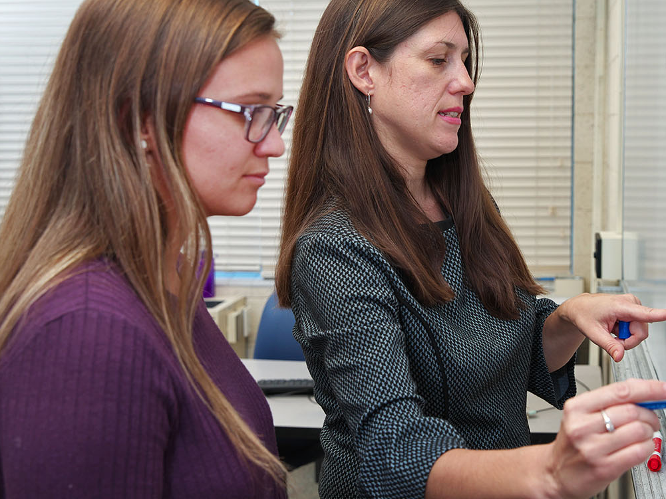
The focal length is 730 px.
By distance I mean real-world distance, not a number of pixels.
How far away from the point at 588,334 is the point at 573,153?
2.56m

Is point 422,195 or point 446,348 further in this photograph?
point 422,195

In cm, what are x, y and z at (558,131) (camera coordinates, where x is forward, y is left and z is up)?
(351, -111, 58)

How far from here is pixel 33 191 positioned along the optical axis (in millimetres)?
801

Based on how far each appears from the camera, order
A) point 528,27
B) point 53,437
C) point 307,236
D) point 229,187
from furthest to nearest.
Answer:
point 528,27 → point 307,236 → point 229,187 → point 53,437

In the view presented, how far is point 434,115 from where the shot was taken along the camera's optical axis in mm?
1168

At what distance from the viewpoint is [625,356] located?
1876 millimetres

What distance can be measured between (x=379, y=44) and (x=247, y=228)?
9.10 ft

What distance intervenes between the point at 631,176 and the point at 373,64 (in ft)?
3.68

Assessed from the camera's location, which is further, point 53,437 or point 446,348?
point 446,348

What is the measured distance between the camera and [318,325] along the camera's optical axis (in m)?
1.00

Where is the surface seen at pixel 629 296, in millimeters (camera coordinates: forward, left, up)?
(1172, -488, -77)

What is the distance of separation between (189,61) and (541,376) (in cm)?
88

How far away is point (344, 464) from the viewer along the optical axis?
1110mm

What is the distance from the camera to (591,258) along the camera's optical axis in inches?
139

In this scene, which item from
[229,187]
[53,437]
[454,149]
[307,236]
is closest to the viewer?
[53,437]

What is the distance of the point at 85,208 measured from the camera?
0.79 meters

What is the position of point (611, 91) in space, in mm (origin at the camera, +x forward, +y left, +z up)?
(2965, -1160, 661)

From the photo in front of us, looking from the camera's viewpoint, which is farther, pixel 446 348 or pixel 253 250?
pixel 253 250

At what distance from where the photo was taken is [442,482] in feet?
2.68

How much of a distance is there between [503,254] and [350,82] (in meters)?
0.40

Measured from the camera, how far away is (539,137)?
353 cm

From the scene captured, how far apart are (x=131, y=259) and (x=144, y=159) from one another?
11cm
